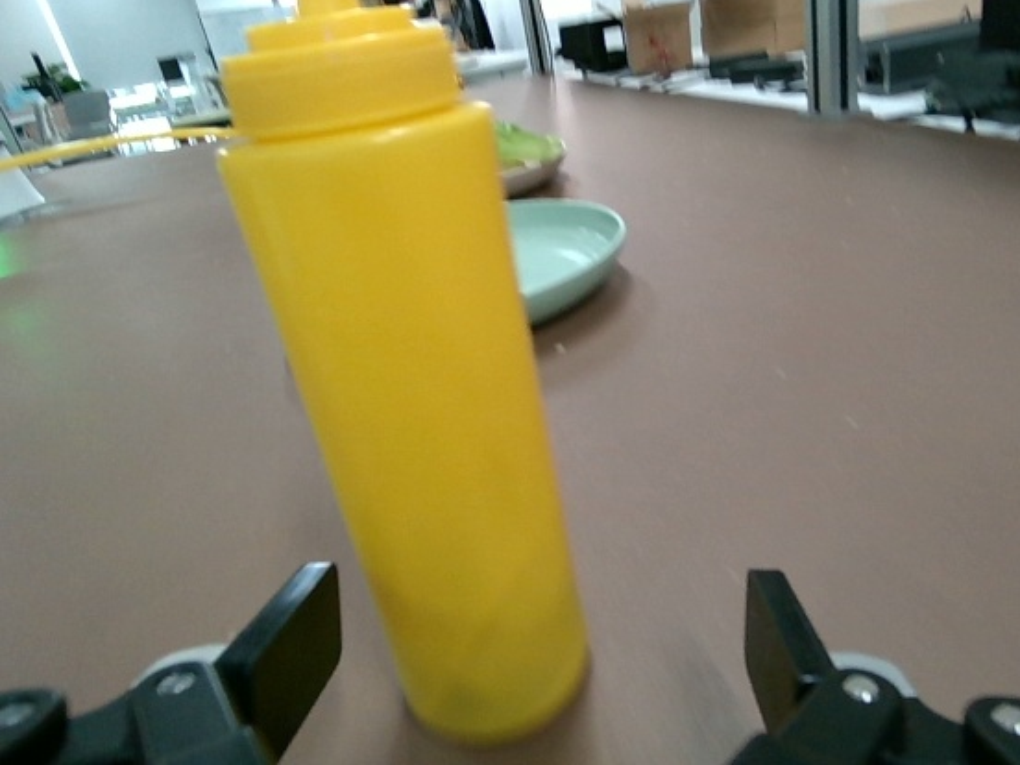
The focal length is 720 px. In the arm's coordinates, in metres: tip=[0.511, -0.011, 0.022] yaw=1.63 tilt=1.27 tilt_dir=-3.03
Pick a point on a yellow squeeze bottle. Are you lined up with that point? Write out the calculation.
Yellow squeeze bottle: at (398, 379)
Spot straight below the gripper: (548, 584)
Gap right in the image ≈ -0.010 m
Gap up in the image ≈ -0.023 m (as if seen from straight overhead; perspective puts the point's pixel above the landing spot)
Image right, in the arm's axes = (cos(yaw), sin(yaw)) = (cos(1.63), sin(1.63)) = (-0.059, 0.998)
Image up, in the arm's axes = (-sin(yaw), cos(yaw)) = (-0.998, -0.059)
Move = gap right · image right + gap up · image up = -0.010 · (-0.059, 0.998) + (-0.023) · (-0.998, -0.059) = (0.024, -0.009) m
Target = tip + move = (0.511, -0.011) + (0.024, -0.009) = (0.535, -0.020) m
Length of the move = √(0.024² + (-0.009)²) = 0.026 m
Lined up (within 0.02 m)? 0.026 ≥ 0.02, so no
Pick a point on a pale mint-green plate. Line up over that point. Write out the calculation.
Pale mint-green plate: at (564, 248)
Spot straight below the gripper: (548, 584)
Gap right in the image ≈ -0.009 m (as if seen from straight overhead; perspective puts the point's pixel right of the landing spot)
Gap up in the image ≈ 0.310 m
Image right, in the arm's axes = (cos(yaw), sin(yaw)) = (cos(1.63), sin(1.63)) = (-0.059, 0.998)
Image up, in the arm's axes = (-sin(yaw), cos(yaw)) = (-0.998, -0.059)
Move = gap right · image right + gap up · image up = -0.009 · (-0.059, 0.998) + 0.310 · (-0.998, -0.059) = (-0.309, -0.027) m
Target = tip + move = (0.511, -0.011) + (-0.309, -0.027) = (0.202, -0.038) m
Length of the move = √((-0.309)² + (-0.027)²) = 0.310 m
Lined up to begin with (within 0.02 m)? 0.310 ≥ 0.02, so no
